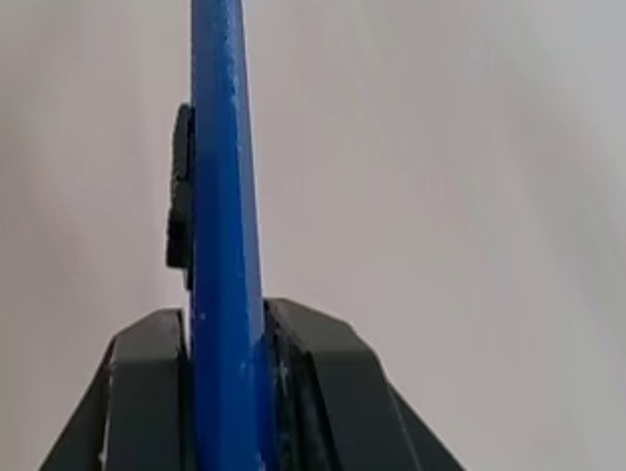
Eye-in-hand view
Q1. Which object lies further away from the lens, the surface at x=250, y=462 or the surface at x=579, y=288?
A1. The surface at x=579, y=288.

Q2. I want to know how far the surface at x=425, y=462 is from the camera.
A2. Around 6.7 centimetres.

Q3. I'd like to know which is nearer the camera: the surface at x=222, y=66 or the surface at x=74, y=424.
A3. The surface at x=74, y=424.

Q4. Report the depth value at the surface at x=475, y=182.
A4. Around 19.7 centimetres.

